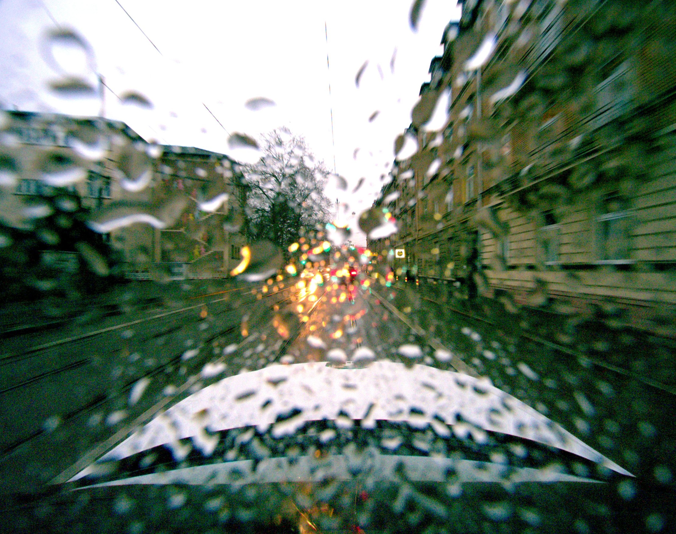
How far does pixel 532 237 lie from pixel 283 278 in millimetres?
28012

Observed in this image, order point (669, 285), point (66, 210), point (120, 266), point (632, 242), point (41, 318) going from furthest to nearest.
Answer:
point (120, 266), point (66, 210), point (41, 318), point (632, 242), point (669, 285)

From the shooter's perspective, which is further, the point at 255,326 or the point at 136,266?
the point at 136,266

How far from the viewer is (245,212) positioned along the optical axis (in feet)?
74.7

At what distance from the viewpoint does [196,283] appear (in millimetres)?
25683

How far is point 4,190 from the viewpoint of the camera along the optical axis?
20757 mm

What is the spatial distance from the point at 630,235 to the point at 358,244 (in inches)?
1559

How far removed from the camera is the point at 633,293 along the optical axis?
607 centimetres

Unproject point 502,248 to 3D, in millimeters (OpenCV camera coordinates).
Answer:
(7369, -773, 11639)

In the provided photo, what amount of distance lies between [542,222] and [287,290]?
528 inches

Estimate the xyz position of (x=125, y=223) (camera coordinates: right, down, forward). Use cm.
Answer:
(-1988, -385, 2319)

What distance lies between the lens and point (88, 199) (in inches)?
549

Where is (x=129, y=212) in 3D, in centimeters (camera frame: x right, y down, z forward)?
(-1990, -485, 2359)

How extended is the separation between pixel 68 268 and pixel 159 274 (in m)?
12.8

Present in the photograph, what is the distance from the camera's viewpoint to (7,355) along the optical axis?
444cm

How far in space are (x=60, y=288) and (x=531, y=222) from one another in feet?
68.1

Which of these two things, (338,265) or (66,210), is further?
(338,265)

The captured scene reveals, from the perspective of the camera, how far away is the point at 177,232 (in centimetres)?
2804

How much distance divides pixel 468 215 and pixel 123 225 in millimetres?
28037

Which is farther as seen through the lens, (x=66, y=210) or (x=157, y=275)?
(x=157, y=275)

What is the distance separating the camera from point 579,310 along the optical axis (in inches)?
291

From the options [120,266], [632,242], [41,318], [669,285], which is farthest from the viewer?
[120,266]

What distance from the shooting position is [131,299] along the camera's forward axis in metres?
22.8
